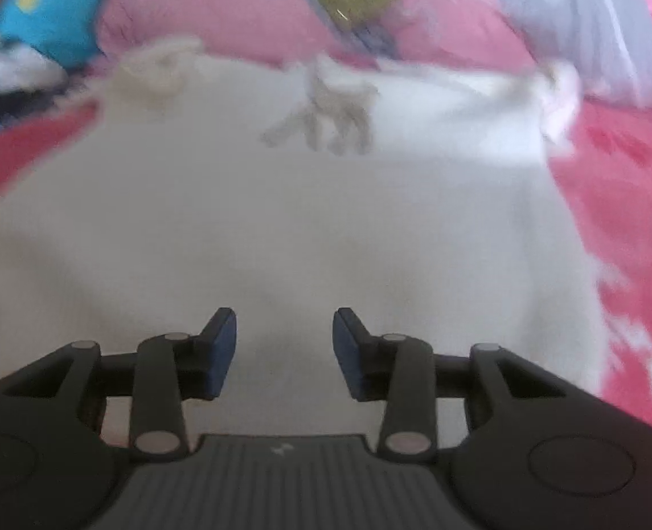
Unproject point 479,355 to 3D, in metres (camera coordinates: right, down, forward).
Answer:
(0.034, 0.020, 0.088)

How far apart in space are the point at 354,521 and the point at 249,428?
112mm

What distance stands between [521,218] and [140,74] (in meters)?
0.407

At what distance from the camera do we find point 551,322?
0.573 feet

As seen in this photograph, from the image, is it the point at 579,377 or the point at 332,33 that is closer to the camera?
the point at 579,377

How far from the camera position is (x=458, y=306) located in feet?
0.629

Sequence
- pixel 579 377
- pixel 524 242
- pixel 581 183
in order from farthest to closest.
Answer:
pixel 581 183 → pixel 524 242 → pixel 579 377

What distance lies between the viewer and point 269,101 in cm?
37.6

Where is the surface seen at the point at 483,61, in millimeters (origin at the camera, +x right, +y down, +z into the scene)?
(221, -268, 504)

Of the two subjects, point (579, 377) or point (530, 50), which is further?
point (530, 50)

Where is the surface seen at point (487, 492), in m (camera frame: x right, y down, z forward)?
(0.023, 0.031, 0.050)

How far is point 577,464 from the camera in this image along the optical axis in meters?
0.052

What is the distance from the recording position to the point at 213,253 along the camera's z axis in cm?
23.1

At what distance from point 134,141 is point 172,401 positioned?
360mm

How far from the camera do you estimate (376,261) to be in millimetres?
220

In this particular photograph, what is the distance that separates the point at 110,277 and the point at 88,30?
58.6 cm

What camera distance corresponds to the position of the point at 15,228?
0.821 ft

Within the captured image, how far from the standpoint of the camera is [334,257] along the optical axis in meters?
0.225

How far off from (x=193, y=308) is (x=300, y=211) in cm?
9.5

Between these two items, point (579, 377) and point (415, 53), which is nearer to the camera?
point (579, 377)

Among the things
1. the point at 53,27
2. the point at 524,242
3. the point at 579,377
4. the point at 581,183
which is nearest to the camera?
the point at 579,377

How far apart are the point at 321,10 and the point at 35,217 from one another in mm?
469

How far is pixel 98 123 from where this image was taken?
402 millimetres
